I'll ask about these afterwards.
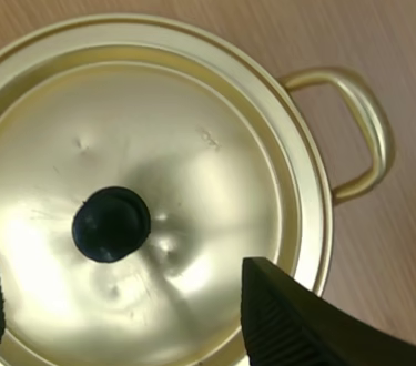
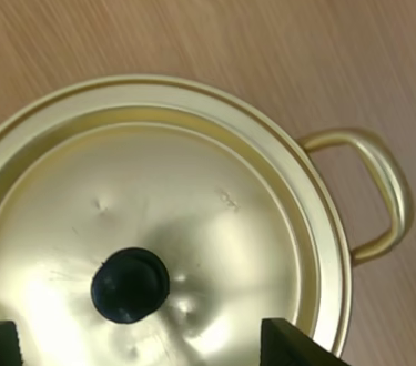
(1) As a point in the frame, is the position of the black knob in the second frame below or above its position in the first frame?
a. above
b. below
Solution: b
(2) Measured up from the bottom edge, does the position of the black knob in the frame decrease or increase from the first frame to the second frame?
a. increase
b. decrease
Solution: b
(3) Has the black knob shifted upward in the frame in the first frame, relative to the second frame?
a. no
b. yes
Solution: b
